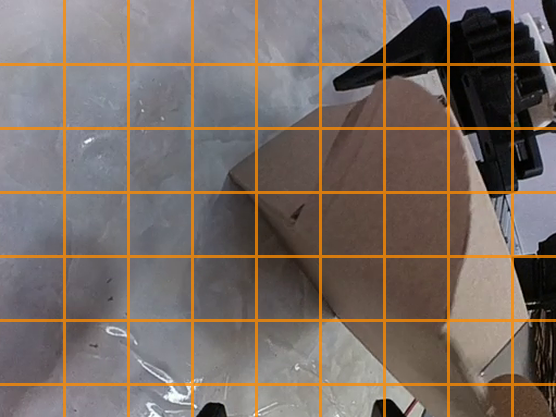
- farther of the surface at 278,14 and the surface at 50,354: the surface at 278,14
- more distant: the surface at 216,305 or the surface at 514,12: the surface at 514,12
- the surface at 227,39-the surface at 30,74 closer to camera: the surface at 30,74
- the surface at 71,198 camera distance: 5 inches
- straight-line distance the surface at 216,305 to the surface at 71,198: 3 inches
